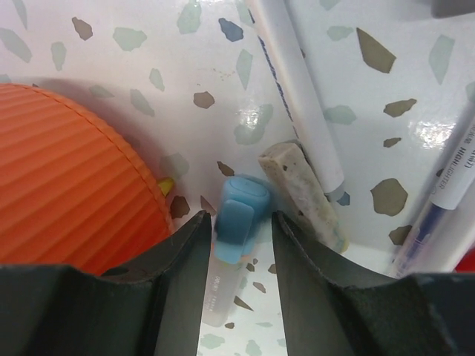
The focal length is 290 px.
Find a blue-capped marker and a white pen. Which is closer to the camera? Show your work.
Blue-capped marker: at (241, 211), depth: about 13.5 cm
White pen: at (293, 89), depth: about 10.9 cm
Comparison: 10.9 < 13.5
Answer: white pen
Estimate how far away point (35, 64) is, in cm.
15.2
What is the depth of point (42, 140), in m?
0.11
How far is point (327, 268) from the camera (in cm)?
8.0
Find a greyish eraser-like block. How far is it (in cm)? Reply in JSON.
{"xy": [297, 185], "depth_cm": 11.7}
